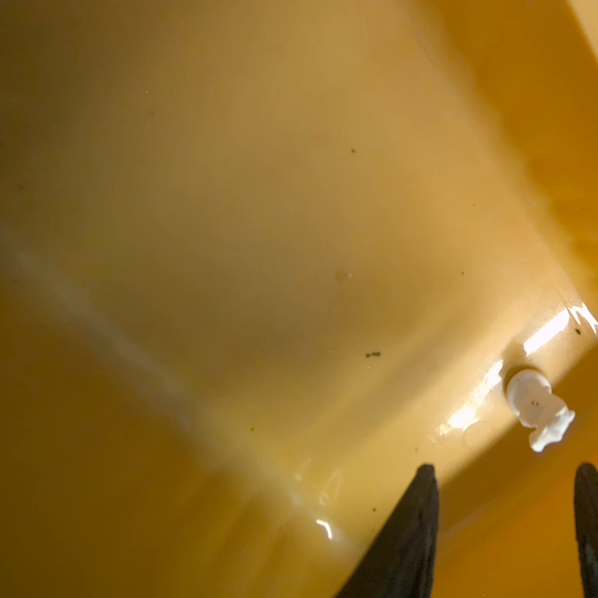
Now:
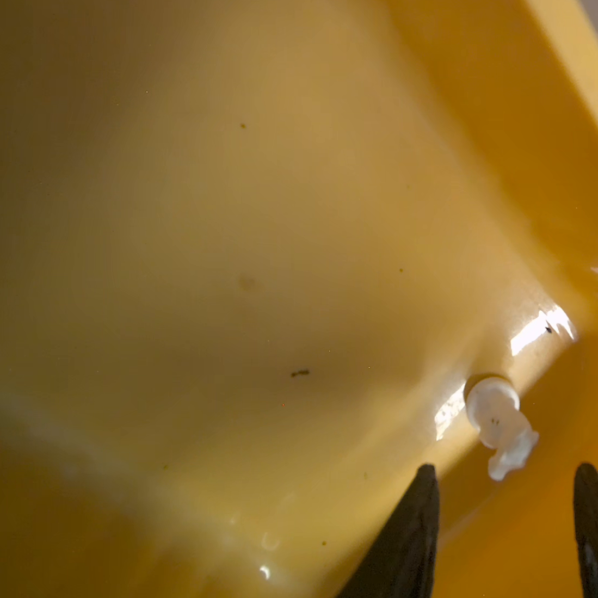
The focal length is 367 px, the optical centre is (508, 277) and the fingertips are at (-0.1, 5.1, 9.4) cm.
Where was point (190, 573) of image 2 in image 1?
[267, 522]
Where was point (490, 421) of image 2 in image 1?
[530, 403]
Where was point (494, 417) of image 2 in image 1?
[534, 399]
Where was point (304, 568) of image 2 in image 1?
[358, 532]
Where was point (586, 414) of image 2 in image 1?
out of view
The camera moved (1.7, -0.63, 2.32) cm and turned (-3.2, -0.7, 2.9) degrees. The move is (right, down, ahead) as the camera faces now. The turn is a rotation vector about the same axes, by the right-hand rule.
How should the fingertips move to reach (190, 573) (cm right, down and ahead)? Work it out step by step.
Match in image 1: (267, 522)
Lens distortion: small
Without the rotation = (267, 522) rotated by (3.2, 0.7, -2.9) degrees = (293, 503)
Shift in x = 293 − 190 = 103 px
Pixels from centre = 293 − 508 = -215 px
Depth = (focal length × move right − pixels from centre × move ahead) ÷ shift = (367 × 1.7 − (-215) × 2.32) ÷ 103 = (623.9 − (-498.8)) ÷ 103 = 1122.7 ÷ 103 = 10.9 cm
Right of the camera ≈ -9.5 cm
Down from the camera ≈ 8.3 cm
From the fingertips = (right, down, depth) − fingertips = (-9.5, 8.3, 10.9) − (-0.1, 5.1, 9.4) = (-9.4, 3.2, 1.5) cm
Between the fingers? no
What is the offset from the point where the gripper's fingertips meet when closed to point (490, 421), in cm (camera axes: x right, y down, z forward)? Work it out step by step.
Match in image 1: (530, 403)
Lens distortion: small
Without the rotation = (530, 403) rotated by (3.2, 0.7, -2.9) degrees = (540, 379)
Shift in x = 540 − 490 = 50 px
Pixels from centre = 540 − 508 = 32 px
Depth = (focal length × move right − pixels from centre × move ahead) ÷ shift = (367 × 1.7 − 32 × 2.32) ÷ 50 = (623.9 − 74.24) ÷ 50 = 549.66 ÷ 50 = 11.0 cm
Right of the camera ≈ -0.5 cm
Down from the camera ≈ 4.0 cm
From the fingertips = (right, down, depth) − fingertips = (-0.5, 4.0, 11.0) − (-0.1, 5.1, 9.4) = (-0.4, -1.1, 1.6) cm
Between the fingers? no
